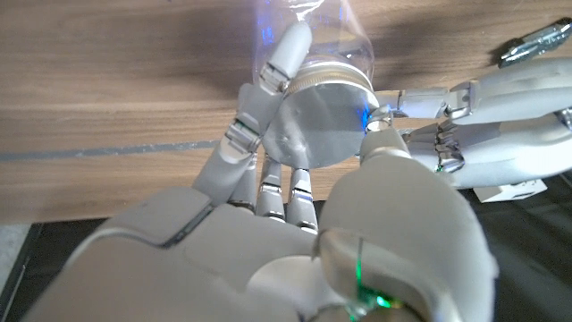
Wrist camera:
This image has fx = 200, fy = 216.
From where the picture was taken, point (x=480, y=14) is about 18 cm away.
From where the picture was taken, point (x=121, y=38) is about 17 cm away.
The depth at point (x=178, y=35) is 17 cm.
